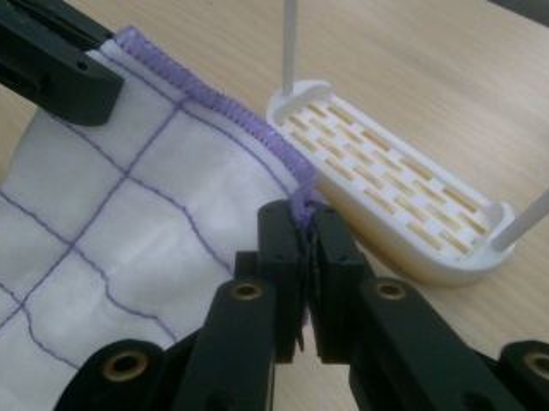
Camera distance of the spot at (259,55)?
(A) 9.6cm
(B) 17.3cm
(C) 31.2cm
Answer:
C
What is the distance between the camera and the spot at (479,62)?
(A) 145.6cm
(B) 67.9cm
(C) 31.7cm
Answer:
C
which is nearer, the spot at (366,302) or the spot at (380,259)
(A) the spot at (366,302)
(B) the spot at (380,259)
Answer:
A
